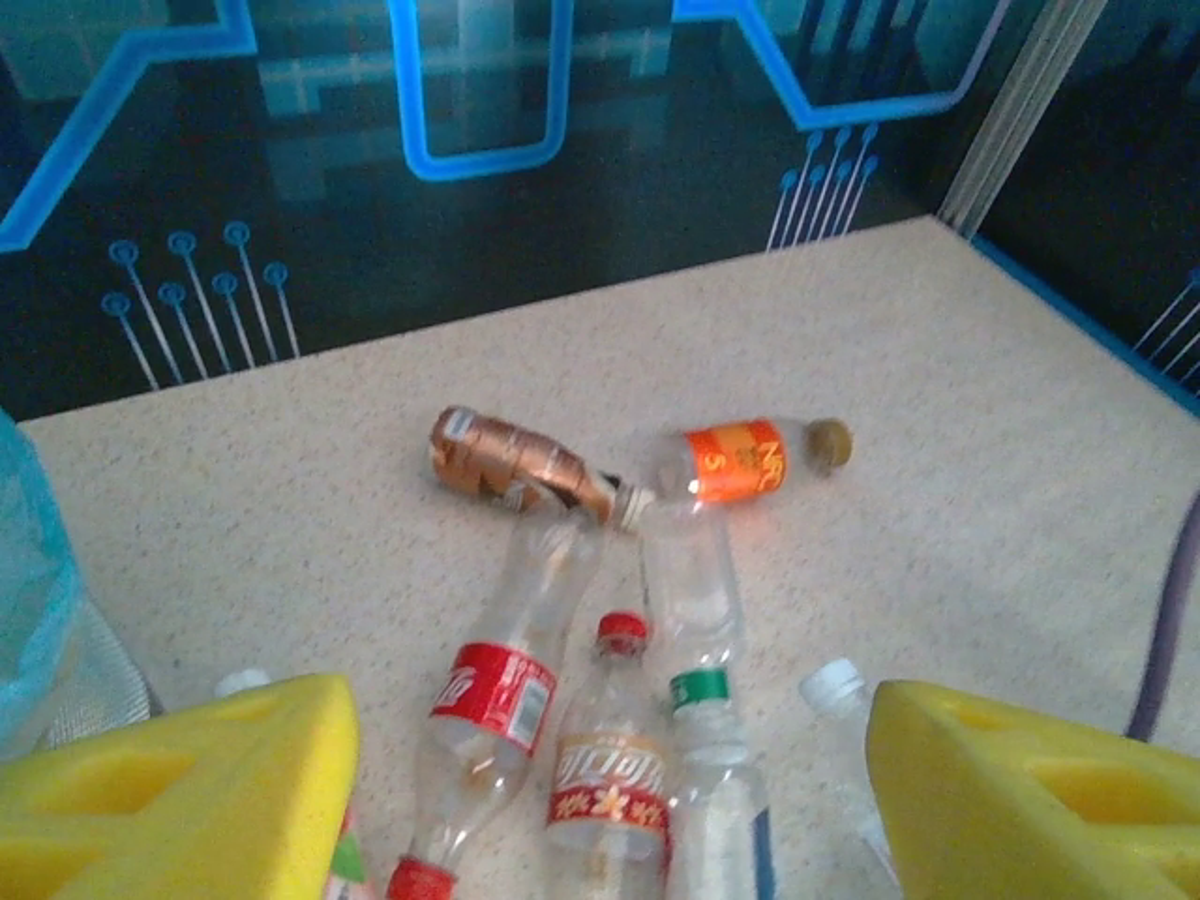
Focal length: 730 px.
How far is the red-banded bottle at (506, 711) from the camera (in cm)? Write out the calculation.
True size ≈ 5.7 cm
Edge pixels: (443, 690), (542, 723)
Size in the image = √((542 − 443)² + (723 − 690)²) = 104 px
Depth = focal length × true size ÷ size in the image = 730 × 5.7 ÷ 104 = 40.0 cm
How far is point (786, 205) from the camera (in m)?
0.769
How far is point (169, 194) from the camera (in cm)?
48.7
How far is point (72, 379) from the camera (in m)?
0.545
